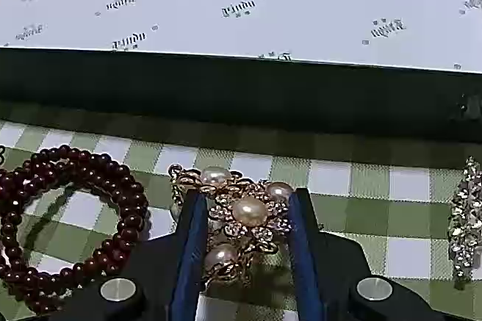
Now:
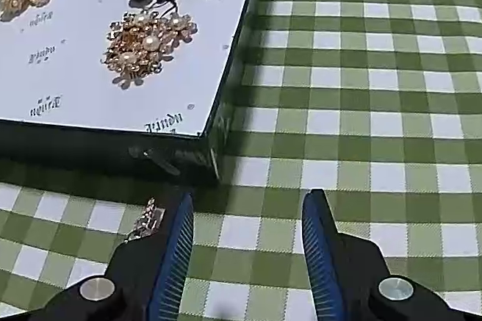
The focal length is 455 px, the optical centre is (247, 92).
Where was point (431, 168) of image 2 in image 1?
out of view
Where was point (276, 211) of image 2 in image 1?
out of view
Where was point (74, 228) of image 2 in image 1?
[371, 201]
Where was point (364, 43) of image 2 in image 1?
out of view
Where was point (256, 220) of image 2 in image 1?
out of view
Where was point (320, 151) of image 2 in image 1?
out of view
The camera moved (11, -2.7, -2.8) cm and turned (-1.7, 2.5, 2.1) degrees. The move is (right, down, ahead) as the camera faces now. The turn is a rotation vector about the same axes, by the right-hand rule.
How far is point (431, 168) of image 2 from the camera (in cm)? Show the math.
Match in image 1: out of view, so can't triangulate
Estimated depth ≈ 17.9 cm
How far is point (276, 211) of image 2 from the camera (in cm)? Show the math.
Match in image 1: out of view, so can't triangulate
Estimated depth ≈ 17.5 cm
